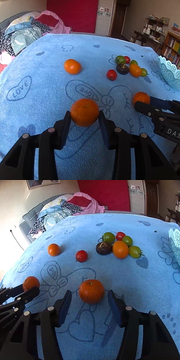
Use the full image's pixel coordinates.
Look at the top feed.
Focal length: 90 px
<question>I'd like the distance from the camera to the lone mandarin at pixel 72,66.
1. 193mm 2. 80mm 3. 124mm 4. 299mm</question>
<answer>1</answer>
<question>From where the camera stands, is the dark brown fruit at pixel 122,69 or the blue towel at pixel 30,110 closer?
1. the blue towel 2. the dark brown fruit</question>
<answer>1</answer>
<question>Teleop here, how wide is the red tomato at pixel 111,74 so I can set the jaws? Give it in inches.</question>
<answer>1.1in</answer>
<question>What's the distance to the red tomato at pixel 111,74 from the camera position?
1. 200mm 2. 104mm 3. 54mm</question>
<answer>1</answer>
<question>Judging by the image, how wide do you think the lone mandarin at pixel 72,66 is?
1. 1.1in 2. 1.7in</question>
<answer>2</answer>
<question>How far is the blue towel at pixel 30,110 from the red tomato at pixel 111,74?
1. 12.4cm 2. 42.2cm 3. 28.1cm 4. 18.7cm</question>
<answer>4</answer>
